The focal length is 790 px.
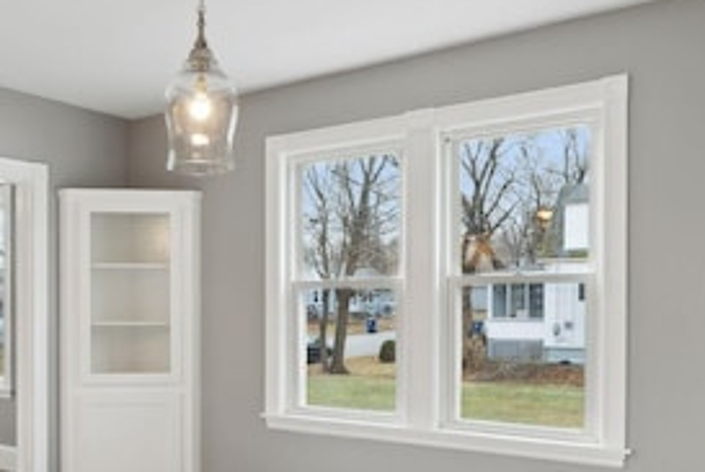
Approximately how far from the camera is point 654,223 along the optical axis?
388 centimetres

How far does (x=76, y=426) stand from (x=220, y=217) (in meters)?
1.68

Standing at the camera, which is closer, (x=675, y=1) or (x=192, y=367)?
(x=675, y=1)

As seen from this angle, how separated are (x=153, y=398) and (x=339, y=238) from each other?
1635 millimetres

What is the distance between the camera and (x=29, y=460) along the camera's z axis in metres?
4.83

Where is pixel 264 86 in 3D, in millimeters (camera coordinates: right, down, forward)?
(-571, -921, 5077)

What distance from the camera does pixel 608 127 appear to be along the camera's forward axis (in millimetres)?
4006

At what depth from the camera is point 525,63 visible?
14.0 feet

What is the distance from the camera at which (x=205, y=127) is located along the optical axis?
268cm

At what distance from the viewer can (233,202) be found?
5.17 meters

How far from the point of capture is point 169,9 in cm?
376

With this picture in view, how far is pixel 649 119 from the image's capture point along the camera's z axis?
12.9ft

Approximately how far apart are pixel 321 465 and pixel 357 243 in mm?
1351

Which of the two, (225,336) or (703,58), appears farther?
(225,336)

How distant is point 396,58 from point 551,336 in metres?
1.74

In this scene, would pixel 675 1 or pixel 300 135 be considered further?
pixel 300 135

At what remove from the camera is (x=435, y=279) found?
440 cm

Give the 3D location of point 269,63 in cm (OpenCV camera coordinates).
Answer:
(-49, -96, 462)

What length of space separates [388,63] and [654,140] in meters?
1.50

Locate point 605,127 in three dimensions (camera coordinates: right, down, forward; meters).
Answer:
(1.16, -0.49, 4.01)

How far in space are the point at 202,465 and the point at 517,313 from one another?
234 cm
